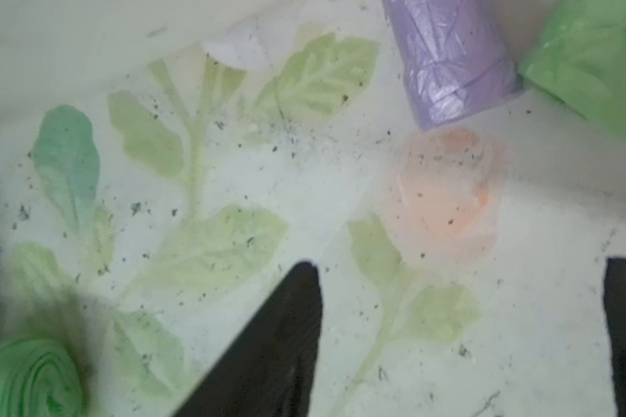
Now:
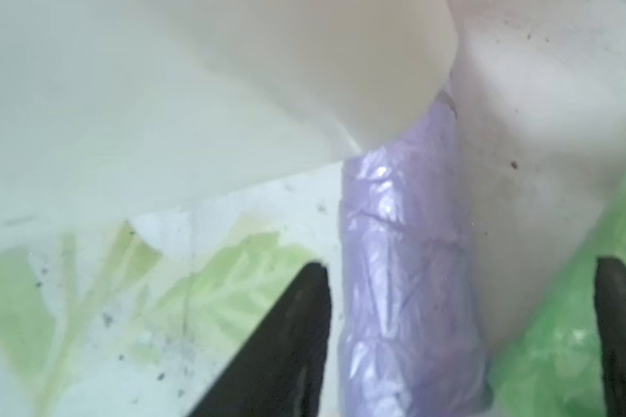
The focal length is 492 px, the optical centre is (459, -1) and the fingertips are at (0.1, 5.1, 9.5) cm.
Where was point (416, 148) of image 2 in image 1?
out of view
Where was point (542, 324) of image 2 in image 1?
[550, 27]
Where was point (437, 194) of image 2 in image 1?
out of view
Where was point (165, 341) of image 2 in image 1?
[269, 126]
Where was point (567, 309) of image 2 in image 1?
[566, 11]
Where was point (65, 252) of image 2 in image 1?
[167, 89]
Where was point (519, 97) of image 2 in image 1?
out of view
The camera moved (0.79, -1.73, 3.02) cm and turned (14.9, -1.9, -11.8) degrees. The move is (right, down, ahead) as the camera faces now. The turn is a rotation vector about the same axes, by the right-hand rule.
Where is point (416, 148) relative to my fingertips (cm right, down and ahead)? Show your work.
In image 1: out of view, so can't triangulate
Depth: about 13.2 cm
Right of the camera: about -1.2 cm
Down from the camera: about 3.7 cm
From the fingertips = (right, down, depth) - fingertips = (-1.2, 3.7, 13.2) - (0.1, 5.1, 9.5) = (-1.3, -1.4, 3.7) cm
Between the fingers? no
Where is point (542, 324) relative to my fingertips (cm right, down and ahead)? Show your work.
In image 1: (550, 27)
Lens distortion: small, but non-square pixels can throw off triangulation
Depth: about 11.2 cm
Right of the camera: about 1.9 cm
Down from the camera: about 6.9 cm
From the fingertips = (right, down, depth) - fingertips = (1.9, 6.9, 11.2) - (0.1, 5.1, 9.5) = (1.8, 1.8, 1.7) cm
Between the fingers? no
